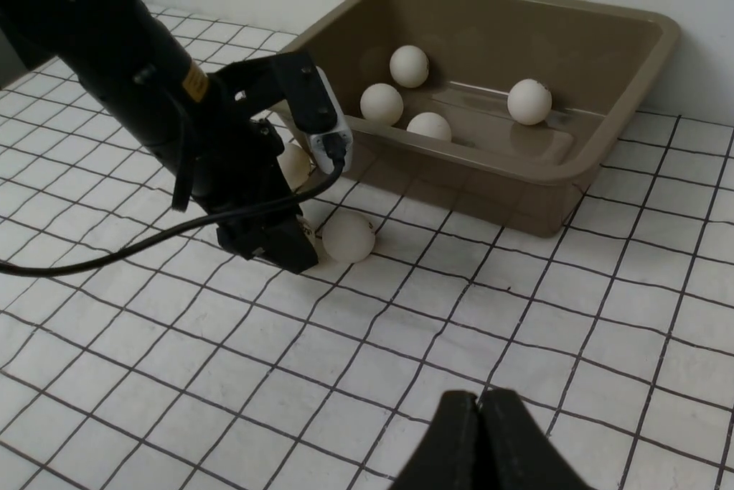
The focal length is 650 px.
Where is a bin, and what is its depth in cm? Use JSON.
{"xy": [511, 174], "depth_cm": 44.0}
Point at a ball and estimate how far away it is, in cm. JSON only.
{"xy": [530, 95], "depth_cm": 59.2}
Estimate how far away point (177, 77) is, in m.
0.36
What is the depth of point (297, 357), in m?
0.46
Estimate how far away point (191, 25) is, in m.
0.87
